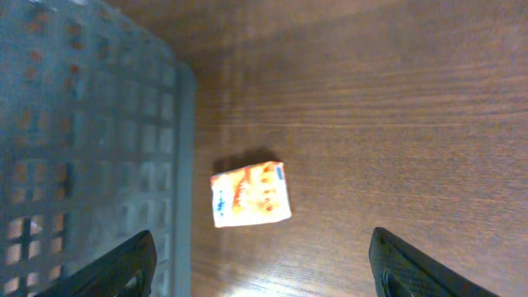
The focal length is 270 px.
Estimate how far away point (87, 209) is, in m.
0.201
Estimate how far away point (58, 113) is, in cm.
18.5
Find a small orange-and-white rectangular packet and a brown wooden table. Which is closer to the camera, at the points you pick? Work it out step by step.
Small orange-and-white rectangular packet: at (250, 195), depth ≈ 24.5 cm
Brown wooden table: at (396, 107), depth ≈ 21.1 cm
Compare the depths: 21.1 < 24.5
Closer: brown wooden table
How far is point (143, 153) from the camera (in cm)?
24.9
